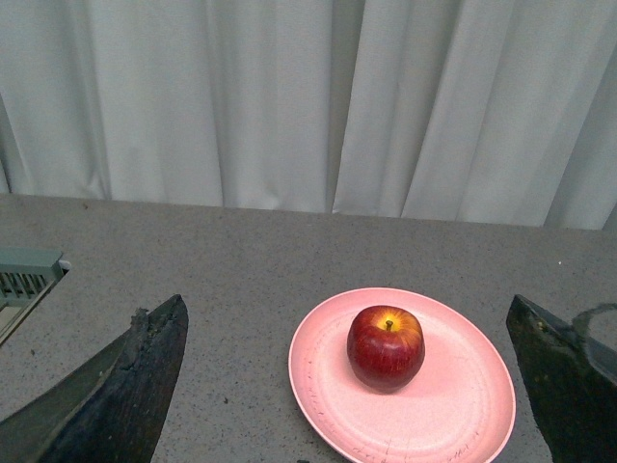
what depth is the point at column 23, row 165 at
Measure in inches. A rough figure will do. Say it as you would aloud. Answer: twenty-seven inches
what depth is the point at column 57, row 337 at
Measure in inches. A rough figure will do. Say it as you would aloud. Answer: seventeen inches
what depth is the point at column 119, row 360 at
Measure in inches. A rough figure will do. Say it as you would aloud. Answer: three inches
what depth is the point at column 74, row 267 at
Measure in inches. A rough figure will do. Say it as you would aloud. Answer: twenty-two inches
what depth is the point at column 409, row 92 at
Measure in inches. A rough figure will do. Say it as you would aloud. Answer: twenty-three inches
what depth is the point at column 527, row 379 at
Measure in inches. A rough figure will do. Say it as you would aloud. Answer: four inches
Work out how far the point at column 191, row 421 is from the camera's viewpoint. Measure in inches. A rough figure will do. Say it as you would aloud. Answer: fourteen inches
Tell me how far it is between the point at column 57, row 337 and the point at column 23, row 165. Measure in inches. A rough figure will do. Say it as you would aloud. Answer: sixteen inches
